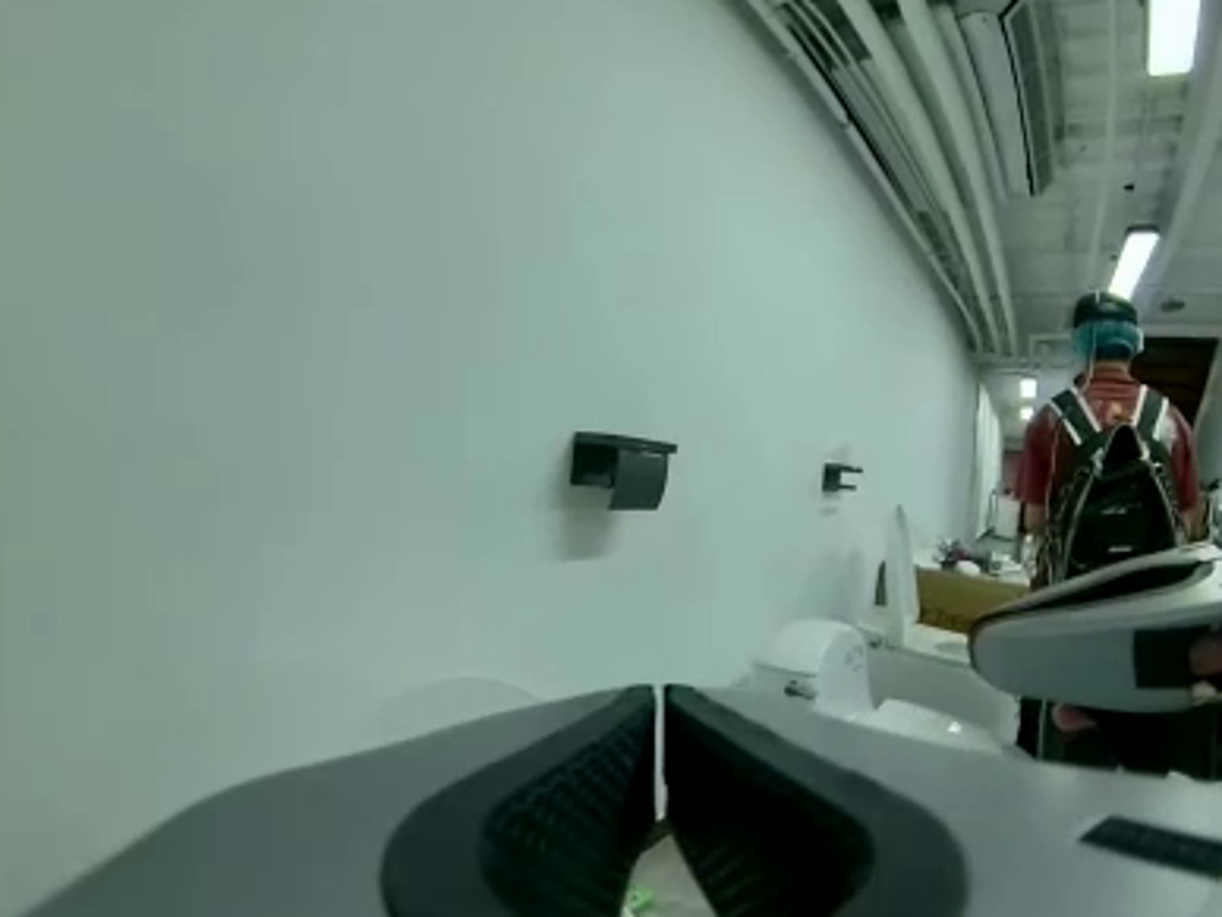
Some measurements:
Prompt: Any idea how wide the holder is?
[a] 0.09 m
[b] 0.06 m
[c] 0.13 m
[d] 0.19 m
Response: [c]

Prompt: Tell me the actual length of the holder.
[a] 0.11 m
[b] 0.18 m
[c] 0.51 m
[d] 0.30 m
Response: [b]

